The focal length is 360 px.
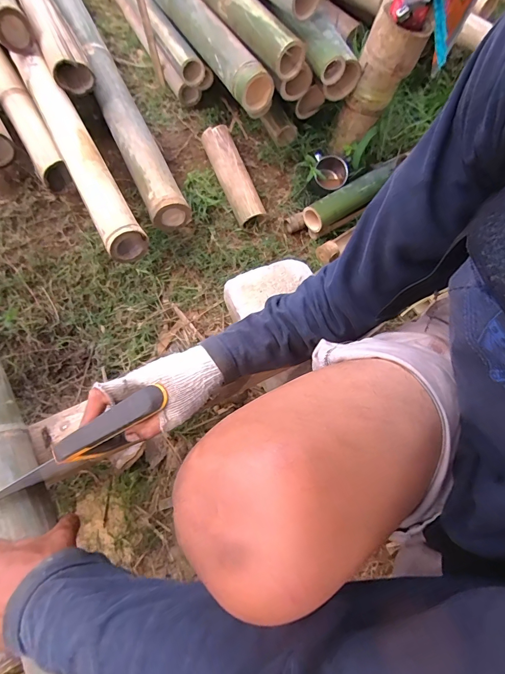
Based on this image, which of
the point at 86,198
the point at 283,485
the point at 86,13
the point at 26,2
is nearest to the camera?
the point at 283,485

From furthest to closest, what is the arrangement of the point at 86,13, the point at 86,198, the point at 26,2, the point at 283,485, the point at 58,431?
the point at 86,13 → the point at 26,2 → the point at 86,198 → the point at 58,431 → the point at 283,485

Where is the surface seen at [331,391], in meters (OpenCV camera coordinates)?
(0.054, 0.037, 0.247)

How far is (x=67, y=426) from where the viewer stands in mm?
488

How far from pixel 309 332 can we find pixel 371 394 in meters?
0.17

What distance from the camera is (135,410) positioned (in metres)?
0.36

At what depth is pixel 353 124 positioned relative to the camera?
0.78 meters

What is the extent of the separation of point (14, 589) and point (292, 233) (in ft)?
2.49

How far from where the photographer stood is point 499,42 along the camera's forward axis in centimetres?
22.9

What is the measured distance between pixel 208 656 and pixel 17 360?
624mm

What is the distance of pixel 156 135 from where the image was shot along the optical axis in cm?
83.2

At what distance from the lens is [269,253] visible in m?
0.81

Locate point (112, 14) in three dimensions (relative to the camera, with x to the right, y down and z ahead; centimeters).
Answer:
(-40.2, -92.8, 100.7)

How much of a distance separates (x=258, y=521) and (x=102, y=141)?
892mm

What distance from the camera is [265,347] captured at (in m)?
0.41

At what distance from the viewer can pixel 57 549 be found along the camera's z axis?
37.6cm

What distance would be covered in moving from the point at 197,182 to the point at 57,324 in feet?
1.38

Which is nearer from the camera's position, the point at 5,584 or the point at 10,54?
the point at 5,584

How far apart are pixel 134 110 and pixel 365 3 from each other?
24.16 inches

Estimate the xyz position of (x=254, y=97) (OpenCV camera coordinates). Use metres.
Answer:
(0.003, -0.451, 0.661)

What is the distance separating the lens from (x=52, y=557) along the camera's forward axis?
361mm

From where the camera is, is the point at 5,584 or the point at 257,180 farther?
the point at 257,180

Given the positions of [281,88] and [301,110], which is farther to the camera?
[301,110]
